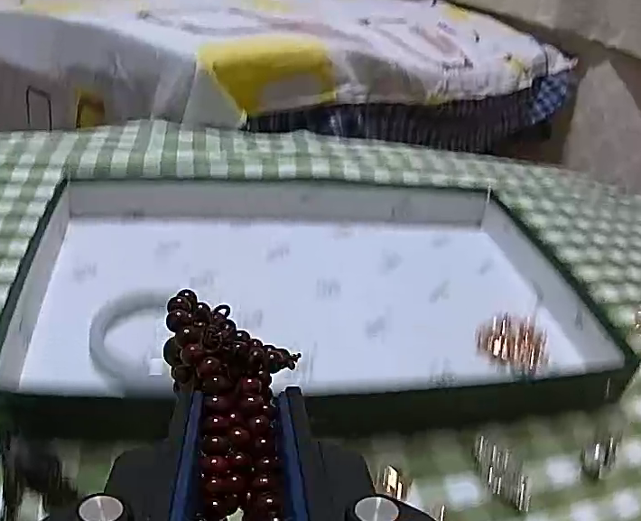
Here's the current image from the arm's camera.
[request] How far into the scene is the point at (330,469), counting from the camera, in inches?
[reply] Around 3.4 in.
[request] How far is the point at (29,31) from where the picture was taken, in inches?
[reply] Close to 31.7 in.
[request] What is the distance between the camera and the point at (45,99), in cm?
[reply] Its depth is about 80.5 cm.
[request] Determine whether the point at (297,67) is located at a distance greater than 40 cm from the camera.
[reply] Yes.
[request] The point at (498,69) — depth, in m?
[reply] 1.240 m from the camera.
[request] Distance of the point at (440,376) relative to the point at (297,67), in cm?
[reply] Close to 51.3 cm.
